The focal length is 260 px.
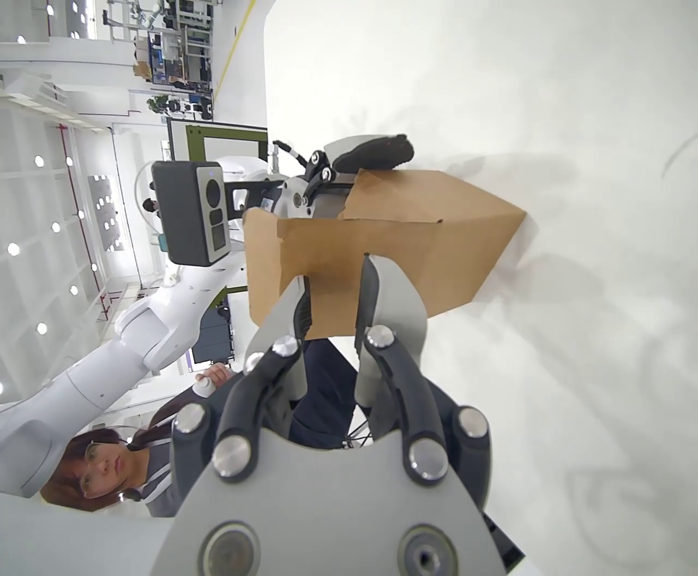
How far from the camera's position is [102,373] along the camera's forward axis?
37.7cm

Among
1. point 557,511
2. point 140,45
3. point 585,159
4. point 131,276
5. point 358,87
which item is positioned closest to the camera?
point 585,159

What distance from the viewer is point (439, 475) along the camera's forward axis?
5.1 centimetres

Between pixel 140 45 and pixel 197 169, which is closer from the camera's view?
pixel 197 169

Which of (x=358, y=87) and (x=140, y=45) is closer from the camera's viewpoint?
(x=358, y=87)

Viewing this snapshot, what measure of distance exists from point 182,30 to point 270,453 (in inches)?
235.62

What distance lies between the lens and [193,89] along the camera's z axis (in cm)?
439.6

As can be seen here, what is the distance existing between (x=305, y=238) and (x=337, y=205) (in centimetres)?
10.0

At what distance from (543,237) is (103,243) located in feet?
24.53

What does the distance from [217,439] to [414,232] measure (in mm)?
114

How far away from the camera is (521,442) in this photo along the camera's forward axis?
18.7 centimetres

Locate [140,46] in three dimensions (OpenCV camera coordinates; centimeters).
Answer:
(-324.2, -369.1, 384.9)

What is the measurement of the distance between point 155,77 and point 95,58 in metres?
1.01

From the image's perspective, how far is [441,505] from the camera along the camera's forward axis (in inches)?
1.88

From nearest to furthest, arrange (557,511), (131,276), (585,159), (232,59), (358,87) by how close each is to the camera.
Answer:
(585,159), (557,511), (358,87), (232,59), (131,276)

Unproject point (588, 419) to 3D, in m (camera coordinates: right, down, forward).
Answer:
(0.155, 0.091, 0.145)

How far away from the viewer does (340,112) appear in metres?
0.33

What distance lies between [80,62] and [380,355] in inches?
264.49

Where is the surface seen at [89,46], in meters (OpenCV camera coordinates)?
(-4.150, -3.759, 3.749)

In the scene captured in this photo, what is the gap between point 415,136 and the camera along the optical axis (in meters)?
0.23

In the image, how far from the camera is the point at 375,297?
0.311ft

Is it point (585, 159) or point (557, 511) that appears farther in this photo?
point (557, 511)

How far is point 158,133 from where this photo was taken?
5.18 m
